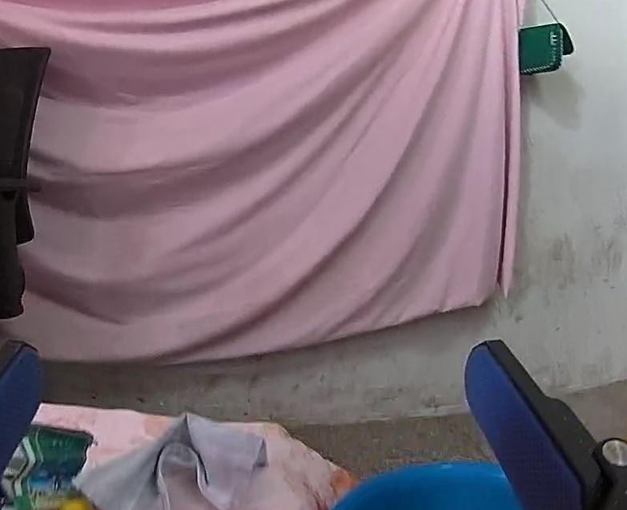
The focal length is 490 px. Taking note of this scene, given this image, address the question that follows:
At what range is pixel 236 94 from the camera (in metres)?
1.089

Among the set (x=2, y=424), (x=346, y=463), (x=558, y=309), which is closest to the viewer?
(x=2, y=424)

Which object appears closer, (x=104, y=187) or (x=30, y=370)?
(x=30, y=370)

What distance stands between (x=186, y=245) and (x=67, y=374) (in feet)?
1.674

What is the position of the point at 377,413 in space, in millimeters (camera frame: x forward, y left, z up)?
(1377, -194, -461)

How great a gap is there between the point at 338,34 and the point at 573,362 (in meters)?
1.298

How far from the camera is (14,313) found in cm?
77.7

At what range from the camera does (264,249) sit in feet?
3.806

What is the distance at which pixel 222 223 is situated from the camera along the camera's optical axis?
3.695ft

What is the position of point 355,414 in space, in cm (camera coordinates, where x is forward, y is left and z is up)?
(136.3, -13.0, -46.0)

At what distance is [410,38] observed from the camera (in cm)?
114.2

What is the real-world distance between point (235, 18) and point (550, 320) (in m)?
1.277

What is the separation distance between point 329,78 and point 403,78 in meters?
0.197

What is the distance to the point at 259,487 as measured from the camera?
0.363m

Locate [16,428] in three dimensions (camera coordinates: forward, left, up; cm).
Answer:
(8.6, 6.1, -3.9)

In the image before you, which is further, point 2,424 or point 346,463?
point 346,463

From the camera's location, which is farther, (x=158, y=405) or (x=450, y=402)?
(x=450, y=402)

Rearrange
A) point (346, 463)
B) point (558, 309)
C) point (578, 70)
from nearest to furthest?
point (346, 463), point (578, 70), point (558, 309)

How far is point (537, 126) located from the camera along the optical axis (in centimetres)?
130.6

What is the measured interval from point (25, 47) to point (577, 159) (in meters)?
1.553

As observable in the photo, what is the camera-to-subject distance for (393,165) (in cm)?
115.8

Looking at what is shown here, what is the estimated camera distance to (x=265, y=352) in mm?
1203

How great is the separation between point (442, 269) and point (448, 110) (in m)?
0.403
